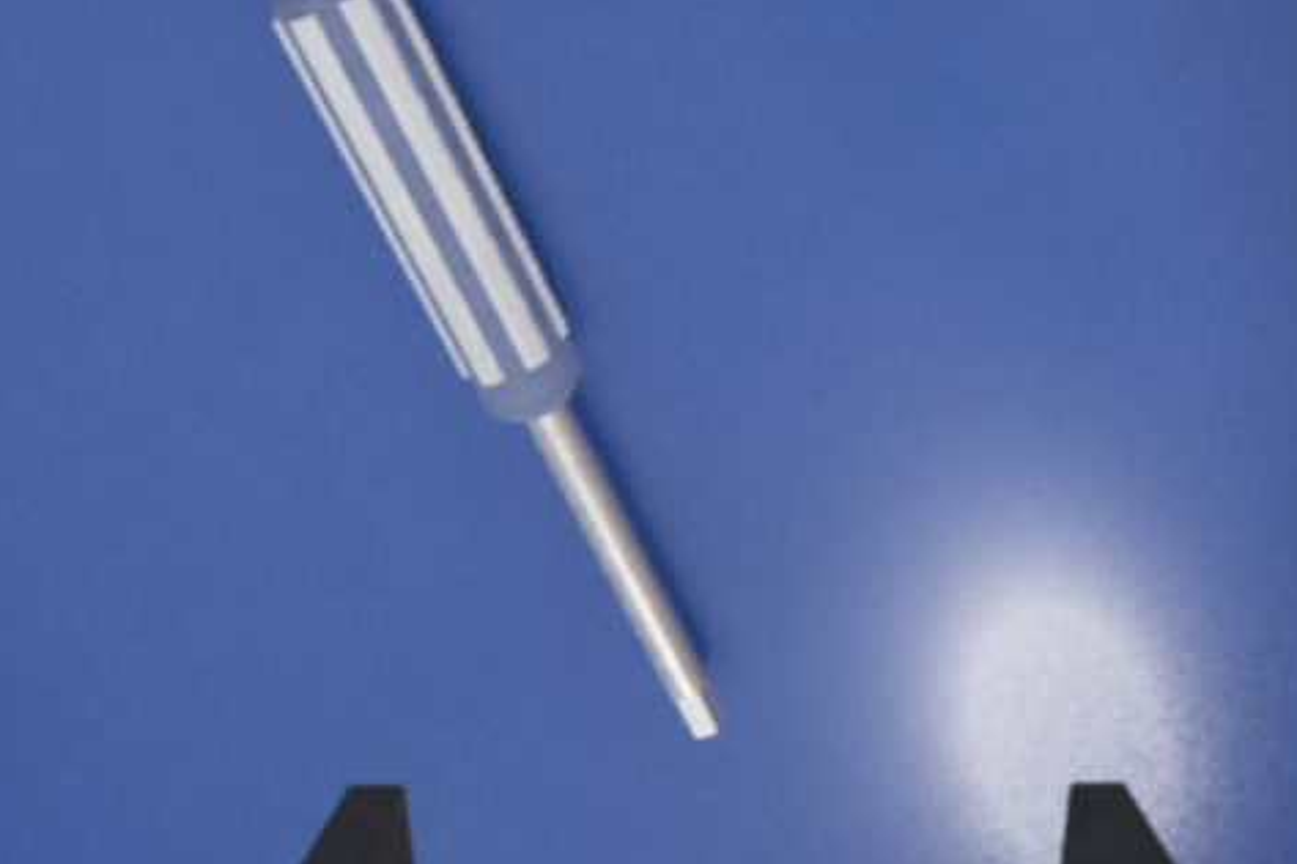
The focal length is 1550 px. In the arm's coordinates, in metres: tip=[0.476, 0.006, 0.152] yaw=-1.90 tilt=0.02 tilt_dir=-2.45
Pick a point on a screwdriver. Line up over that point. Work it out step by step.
Screwdriver: at (470, 261)
Where the gripper would land: (723, 176)
Offset right in the image ≈ -0.037 m
Offset up in the image ≈ -0.006 m
Image right, in the arm's axes = (cos(yaw), sin(yaw)) = (cos(-1.90), sin(-1.90)) = (-0.323, -0.946)
Image up, in the arm's axes = (-sin(yaw), cos(yaw)) = (0.946, -0.323)
Move = offset right × image right + offset up × image up = -0.037 × (-0.323, -0.946) + (-0.006) × (0.946, -0.323) = (0.006, 0.037) m
Target = tip + move = (0.476, 0.006) + (0.006, 0.037) = (0.482, 0.043) m
Length of the move = √(0.006² + 0.037²) = 0.037 m
Lined up before the move (within 0.02 m)? 0.037 ≥ 0.02, so no
